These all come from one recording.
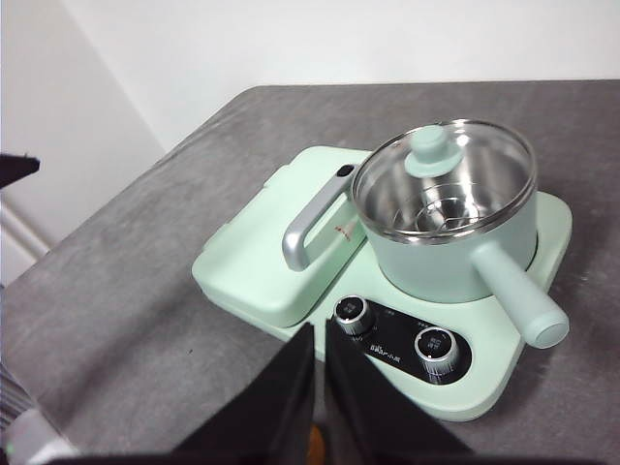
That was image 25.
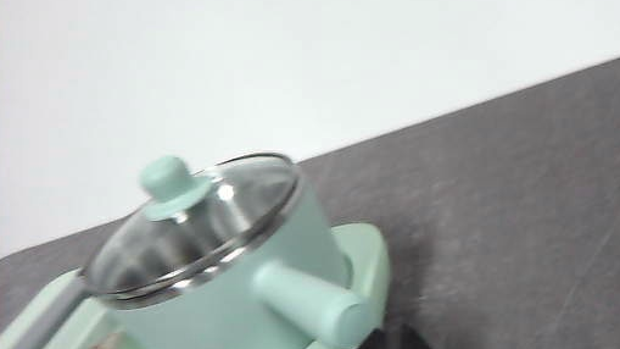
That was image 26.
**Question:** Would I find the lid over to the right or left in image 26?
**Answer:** left

